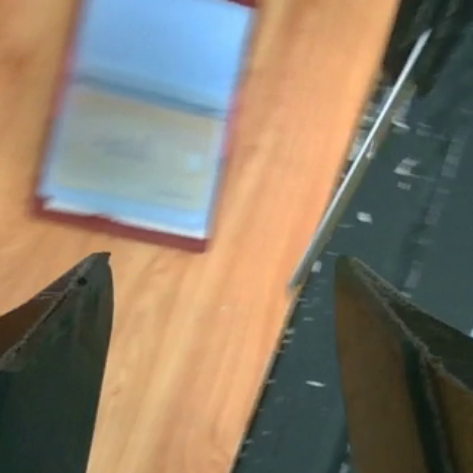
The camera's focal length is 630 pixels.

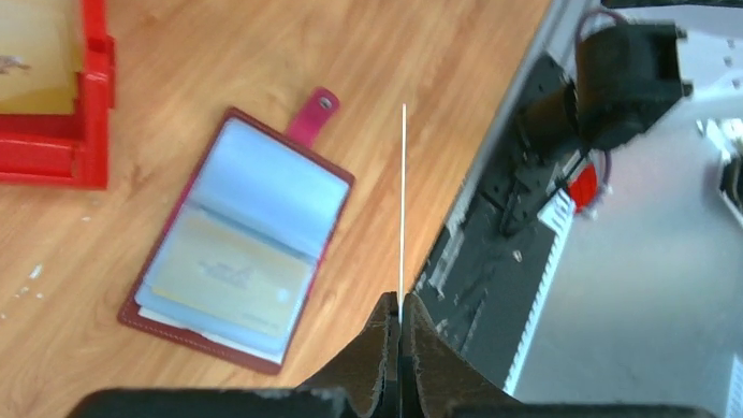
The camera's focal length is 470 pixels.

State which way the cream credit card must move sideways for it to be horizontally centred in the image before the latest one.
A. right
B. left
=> A.
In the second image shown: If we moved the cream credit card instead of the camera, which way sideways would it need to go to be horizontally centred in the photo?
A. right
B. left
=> A.
